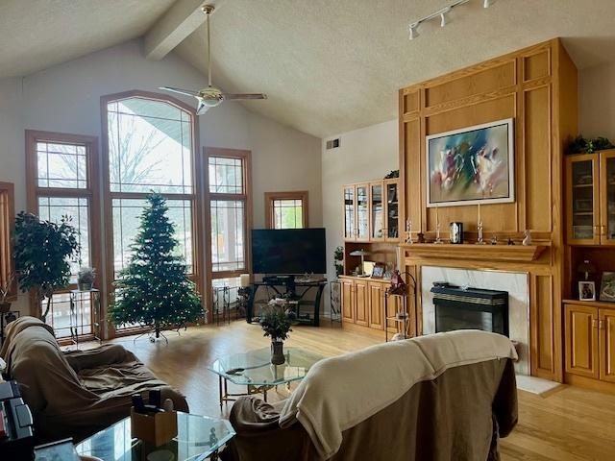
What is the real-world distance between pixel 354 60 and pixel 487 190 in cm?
244

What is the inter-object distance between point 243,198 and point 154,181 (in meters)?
1.61

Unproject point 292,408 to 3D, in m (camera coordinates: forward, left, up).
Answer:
(2.12, 0.07, -0.82)

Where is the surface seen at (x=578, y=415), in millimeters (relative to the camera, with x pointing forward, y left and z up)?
(3945, -2323, -1583)

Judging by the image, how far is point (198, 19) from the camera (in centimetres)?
595

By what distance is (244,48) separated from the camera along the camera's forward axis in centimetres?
671

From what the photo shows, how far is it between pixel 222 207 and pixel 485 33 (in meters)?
5.08

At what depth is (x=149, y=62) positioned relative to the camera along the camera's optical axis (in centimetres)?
746

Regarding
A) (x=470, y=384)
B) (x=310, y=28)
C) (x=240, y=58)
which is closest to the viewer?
(x=470, y=384)

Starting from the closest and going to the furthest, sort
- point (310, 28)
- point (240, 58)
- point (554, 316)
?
point (554, 316) → point (310, 28) → point (240, 58)

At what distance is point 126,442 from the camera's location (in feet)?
8.29

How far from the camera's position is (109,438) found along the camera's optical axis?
2.58 meters

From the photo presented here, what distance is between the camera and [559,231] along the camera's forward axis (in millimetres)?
4680

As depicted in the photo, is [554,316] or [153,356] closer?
[554,316]

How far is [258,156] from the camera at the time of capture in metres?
8.54

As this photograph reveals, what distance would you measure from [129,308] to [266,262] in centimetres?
246

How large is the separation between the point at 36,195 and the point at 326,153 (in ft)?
15.7

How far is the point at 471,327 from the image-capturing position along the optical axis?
5.47 meters

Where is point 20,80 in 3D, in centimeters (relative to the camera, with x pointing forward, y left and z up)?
(630, 392, 206)

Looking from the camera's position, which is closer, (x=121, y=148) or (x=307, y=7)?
(x=307, y=7)

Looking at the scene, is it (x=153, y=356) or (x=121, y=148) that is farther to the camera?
(x=121, y=148)

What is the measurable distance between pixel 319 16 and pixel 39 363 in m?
4.62

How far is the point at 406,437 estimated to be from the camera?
7.88 ft
